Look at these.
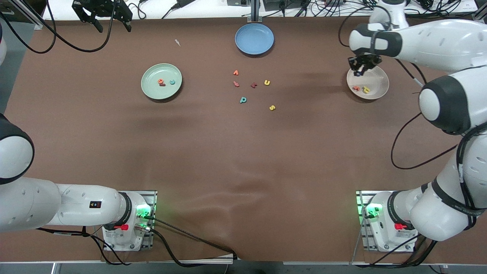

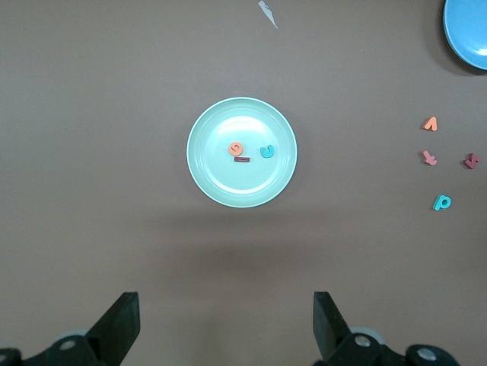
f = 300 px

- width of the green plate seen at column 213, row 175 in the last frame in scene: 19.8 centimeters
